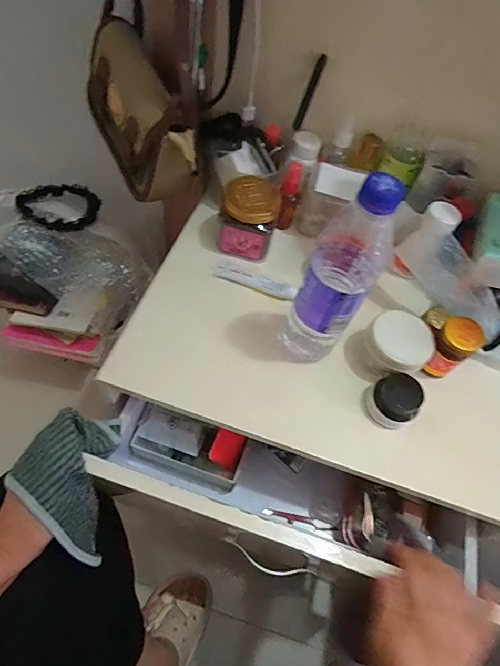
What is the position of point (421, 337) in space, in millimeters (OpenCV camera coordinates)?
(189, 5, 438)

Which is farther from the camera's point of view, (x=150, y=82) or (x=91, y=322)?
(x=91, y=322)

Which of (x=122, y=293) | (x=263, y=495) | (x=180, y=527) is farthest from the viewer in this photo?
(x=180, y=527)

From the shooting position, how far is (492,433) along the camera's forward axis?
45.2 centimetres

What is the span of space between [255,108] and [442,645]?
1.907ft

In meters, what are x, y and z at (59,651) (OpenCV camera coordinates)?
(-0.215, 0.359, 0.451)

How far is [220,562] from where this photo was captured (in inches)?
39.85

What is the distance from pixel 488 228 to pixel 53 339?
71.3cm

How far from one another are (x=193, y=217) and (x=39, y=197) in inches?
10.90

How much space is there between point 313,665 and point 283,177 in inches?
31.04

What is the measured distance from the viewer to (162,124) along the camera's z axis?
0.442 meters

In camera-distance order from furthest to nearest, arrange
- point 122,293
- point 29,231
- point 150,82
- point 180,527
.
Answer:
1. point 180,527
2. point 122,293
3. point 29,231
4. point 150,82

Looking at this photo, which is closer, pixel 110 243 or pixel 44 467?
pixel 44 467

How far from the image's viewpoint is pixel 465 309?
18.21 inches

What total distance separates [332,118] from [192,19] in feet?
0.720

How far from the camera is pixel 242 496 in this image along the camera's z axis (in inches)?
20.33

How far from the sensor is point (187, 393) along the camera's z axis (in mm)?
463

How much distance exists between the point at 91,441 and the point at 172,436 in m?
0.121

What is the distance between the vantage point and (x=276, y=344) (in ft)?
1.558

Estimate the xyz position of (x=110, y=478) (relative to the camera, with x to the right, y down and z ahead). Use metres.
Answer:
(-0.132, 0.138, 0.378)

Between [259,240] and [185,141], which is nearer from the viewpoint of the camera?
[185,141]

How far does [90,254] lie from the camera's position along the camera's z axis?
64.6cm

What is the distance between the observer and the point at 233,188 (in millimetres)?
476
